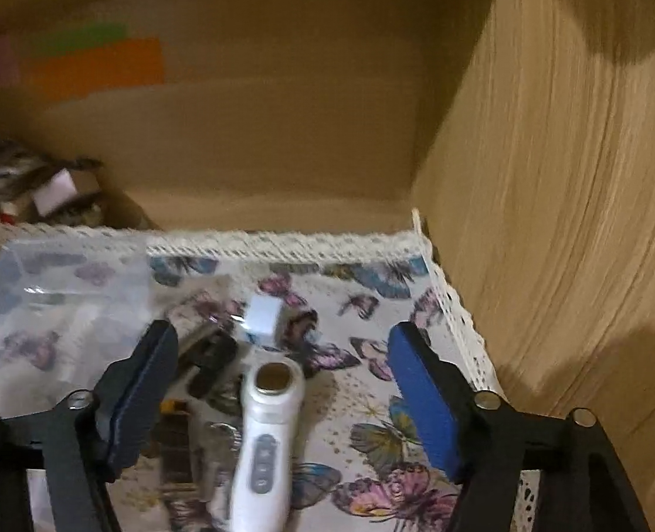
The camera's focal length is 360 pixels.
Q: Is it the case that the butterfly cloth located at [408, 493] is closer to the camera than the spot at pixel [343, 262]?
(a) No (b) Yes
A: b
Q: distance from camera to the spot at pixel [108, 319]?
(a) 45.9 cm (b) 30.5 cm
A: b
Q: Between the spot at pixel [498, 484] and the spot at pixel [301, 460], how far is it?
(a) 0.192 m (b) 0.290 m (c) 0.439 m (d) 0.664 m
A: a
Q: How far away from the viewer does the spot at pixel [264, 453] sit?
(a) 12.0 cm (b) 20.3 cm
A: b
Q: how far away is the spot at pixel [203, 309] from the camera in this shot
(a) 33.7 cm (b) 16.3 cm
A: a
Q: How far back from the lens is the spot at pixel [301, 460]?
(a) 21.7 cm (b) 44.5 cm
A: a
